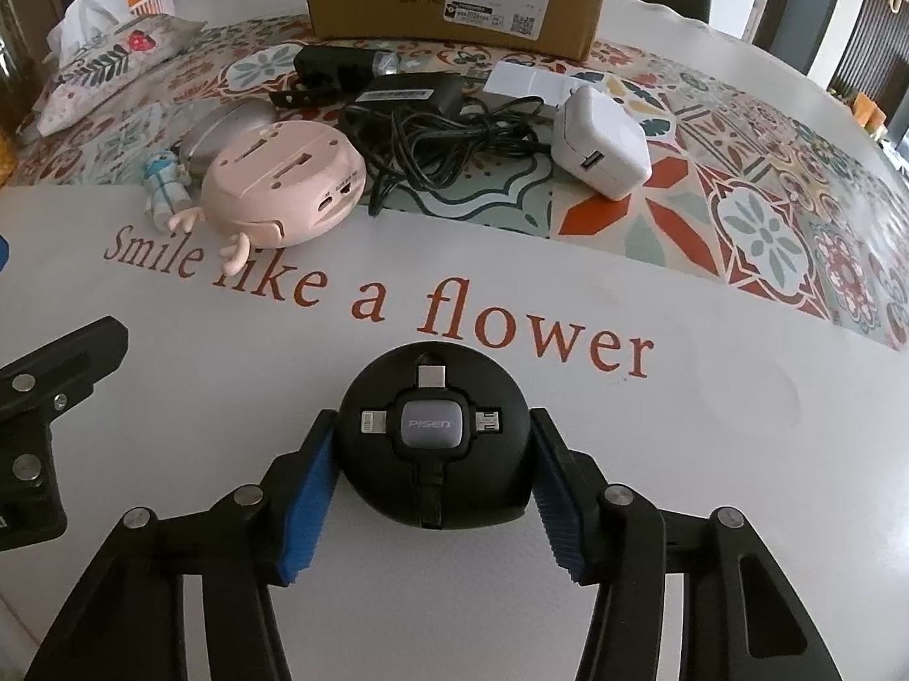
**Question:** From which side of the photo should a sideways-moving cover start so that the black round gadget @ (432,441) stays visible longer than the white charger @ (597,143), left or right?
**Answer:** Right.

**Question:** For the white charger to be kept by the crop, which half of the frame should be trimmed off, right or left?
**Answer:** Left.

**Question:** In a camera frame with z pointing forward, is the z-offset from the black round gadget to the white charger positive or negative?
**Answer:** Positive.

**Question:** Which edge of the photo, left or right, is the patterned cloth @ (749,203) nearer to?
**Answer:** Right.

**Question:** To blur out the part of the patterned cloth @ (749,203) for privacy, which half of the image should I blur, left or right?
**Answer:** Right.

